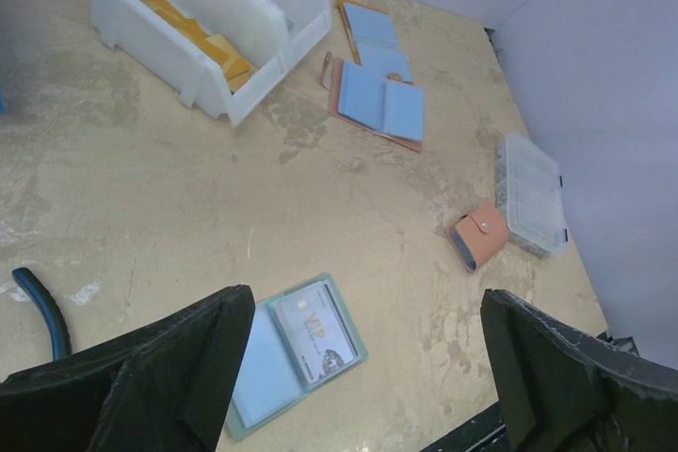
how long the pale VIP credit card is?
about 9.0 cm

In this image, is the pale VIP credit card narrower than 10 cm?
yes

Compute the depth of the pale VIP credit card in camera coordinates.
about 42.0 cm

